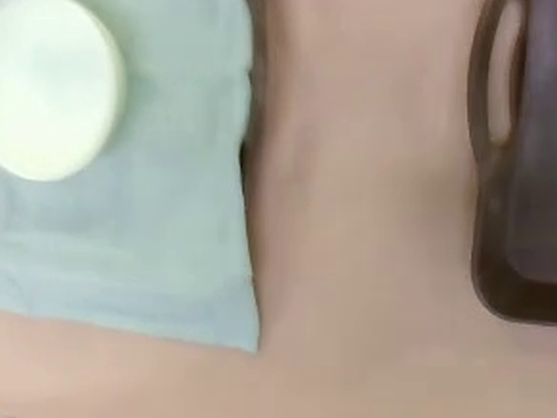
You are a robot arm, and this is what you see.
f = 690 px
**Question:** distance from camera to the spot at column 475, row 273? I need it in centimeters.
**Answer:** approx. 39.0 centimeters

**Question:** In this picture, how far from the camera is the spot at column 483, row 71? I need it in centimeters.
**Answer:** approx. 35.0 centimeters

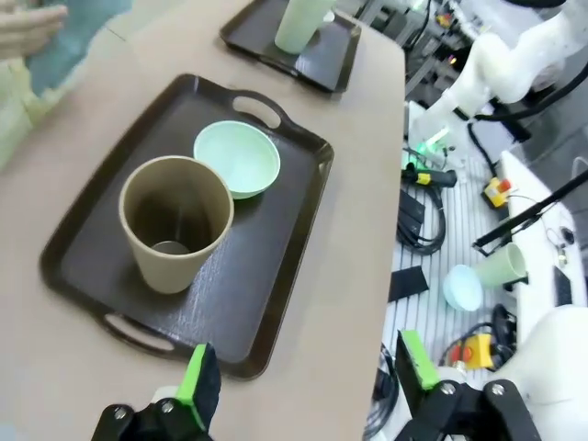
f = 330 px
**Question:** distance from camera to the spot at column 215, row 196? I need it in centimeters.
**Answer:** approx. 28.0 centimeters

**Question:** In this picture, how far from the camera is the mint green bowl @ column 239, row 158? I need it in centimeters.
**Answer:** approx. 45.4 centimeters

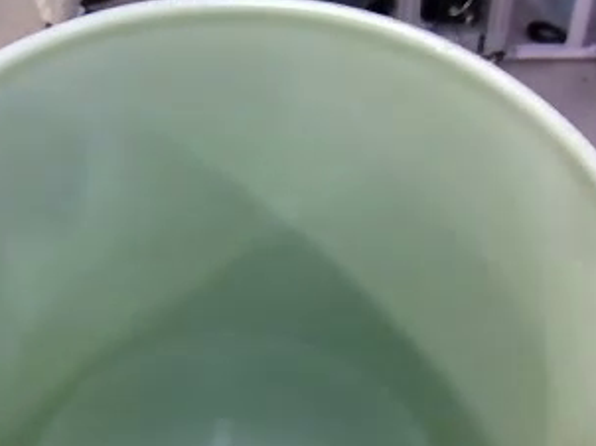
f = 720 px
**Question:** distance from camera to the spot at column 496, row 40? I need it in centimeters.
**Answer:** approx. 201.5 centimeters

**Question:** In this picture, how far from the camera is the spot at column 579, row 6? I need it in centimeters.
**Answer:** approx. 204.9 centimeters

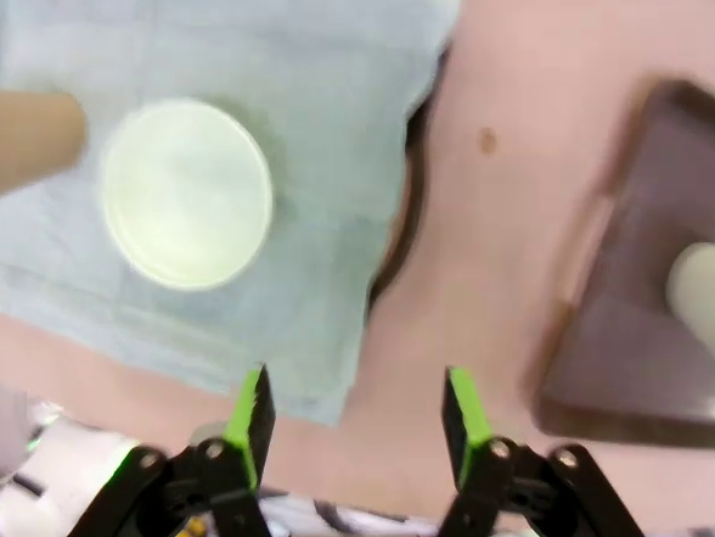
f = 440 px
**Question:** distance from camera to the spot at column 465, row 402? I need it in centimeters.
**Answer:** approx. 12.4 centimeters

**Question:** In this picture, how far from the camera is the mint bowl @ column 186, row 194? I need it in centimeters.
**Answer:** approx. 26.3 centimeters

